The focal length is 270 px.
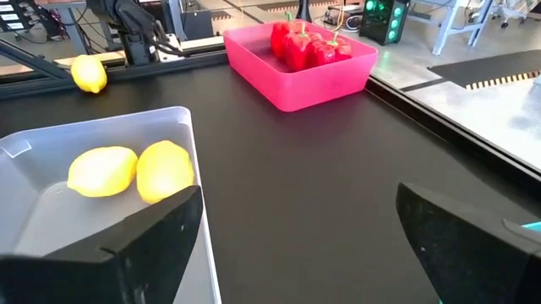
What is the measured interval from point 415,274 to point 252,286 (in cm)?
13.5

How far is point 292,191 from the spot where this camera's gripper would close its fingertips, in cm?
19.5

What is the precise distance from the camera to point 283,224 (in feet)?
0.882

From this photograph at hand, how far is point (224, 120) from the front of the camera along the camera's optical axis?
416 millimetres

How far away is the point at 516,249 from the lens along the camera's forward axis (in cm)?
6.0

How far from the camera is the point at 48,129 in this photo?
286 mm

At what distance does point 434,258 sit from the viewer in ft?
0.282

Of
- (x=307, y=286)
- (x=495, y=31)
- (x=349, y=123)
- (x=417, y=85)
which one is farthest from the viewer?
(x=495, y=31)

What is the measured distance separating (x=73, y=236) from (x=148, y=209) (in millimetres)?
245

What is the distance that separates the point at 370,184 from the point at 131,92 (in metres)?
0.437

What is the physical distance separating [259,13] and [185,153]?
13.861 ft

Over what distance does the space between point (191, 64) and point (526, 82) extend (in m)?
3.017

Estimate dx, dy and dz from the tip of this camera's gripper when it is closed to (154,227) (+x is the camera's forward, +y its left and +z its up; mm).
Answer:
(-37, 41, -2)

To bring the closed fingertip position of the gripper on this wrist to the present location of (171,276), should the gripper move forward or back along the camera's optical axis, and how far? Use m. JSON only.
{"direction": "back", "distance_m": 0.027}

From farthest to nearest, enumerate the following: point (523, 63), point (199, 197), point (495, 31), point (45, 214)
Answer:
point (495, 31), point (523, 63), point (45, 214), point (199, 197)

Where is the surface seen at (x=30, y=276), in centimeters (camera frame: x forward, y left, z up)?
(4.0, 3.5, -1.8)

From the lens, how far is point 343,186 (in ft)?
1.006

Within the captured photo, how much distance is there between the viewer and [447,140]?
362 mm

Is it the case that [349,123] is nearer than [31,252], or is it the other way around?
[31,252]

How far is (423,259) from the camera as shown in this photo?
0.091 meters

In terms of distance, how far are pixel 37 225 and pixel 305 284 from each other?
10.51 inches

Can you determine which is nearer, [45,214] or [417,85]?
[45,214]

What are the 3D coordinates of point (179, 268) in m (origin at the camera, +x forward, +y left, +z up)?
(0.087, 0.029, -0.037)

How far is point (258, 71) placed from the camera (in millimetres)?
449

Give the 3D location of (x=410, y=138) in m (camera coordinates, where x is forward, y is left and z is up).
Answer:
(0.371, -0.190, 0.018)

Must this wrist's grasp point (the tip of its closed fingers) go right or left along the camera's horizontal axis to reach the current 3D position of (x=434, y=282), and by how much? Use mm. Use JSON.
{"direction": "right", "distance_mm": 43}

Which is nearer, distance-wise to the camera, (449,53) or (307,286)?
(307,286)
